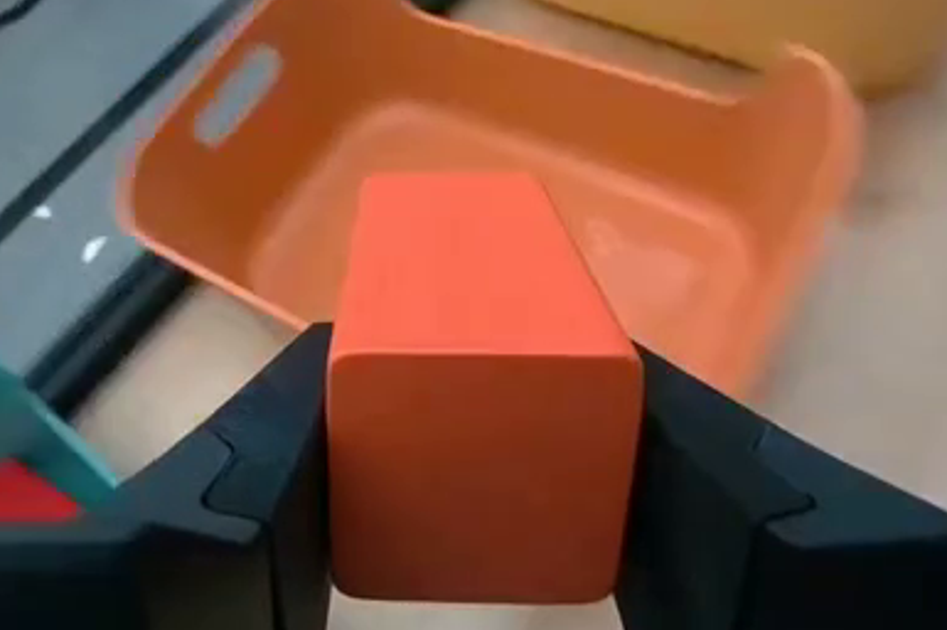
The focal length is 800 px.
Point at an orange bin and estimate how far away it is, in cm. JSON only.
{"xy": [352, 89], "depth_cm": 34.1}
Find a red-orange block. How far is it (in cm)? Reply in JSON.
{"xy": [483, 362], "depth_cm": 7.5}
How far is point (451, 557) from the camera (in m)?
0.080
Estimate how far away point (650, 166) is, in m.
0.296
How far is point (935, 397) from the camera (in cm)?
24.2
